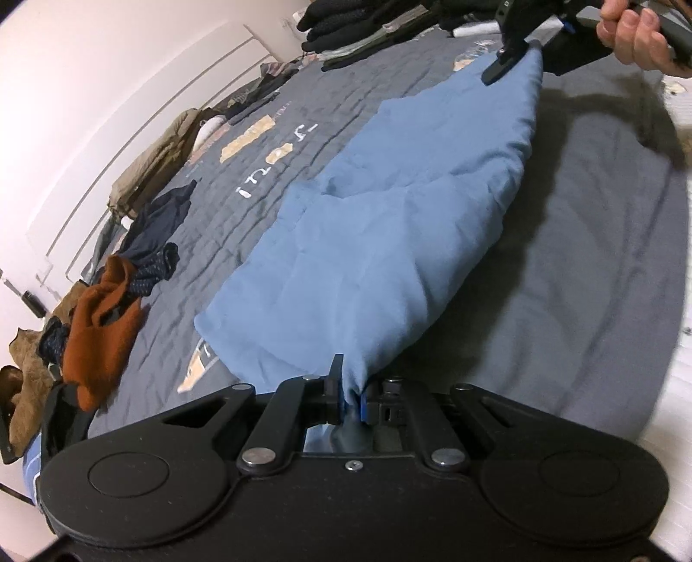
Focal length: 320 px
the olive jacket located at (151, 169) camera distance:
1.134 m
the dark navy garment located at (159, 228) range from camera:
0.693 m
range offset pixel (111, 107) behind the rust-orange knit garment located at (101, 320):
0.695 m
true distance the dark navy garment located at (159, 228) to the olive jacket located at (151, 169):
0.694 m
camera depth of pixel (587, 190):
0.179 m
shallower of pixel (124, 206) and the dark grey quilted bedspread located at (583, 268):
the dark grey quilted bedspread located at (583, 268)
